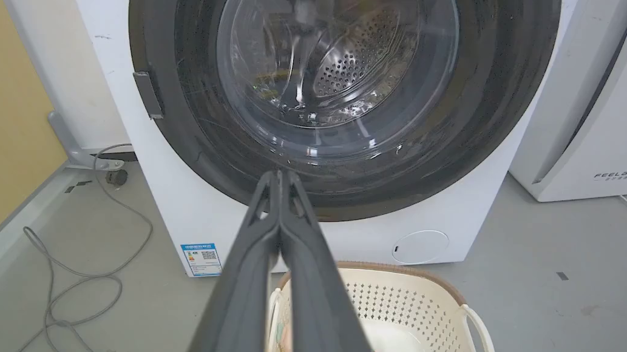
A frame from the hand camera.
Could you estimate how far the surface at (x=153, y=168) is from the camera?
It's roughly 45.7 centimeters from the lens.
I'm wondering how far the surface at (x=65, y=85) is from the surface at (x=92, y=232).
I'd say 48.4 centimeters.
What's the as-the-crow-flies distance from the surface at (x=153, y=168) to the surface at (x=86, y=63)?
Roughly 65.5 centimeters.
